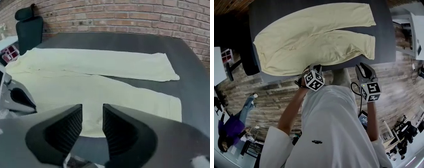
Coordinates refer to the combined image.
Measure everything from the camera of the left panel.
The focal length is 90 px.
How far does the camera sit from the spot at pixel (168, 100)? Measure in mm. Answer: 283 mm
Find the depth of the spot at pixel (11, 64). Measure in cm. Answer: 43.0 cm
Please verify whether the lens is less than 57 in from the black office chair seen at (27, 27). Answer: yes
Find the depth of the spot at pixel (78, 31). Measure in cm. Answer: 76.8 cm
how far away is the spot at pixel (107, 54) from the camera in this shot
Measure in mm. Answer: 476 mm
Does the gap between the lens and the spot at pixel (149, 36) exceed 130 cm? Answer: no
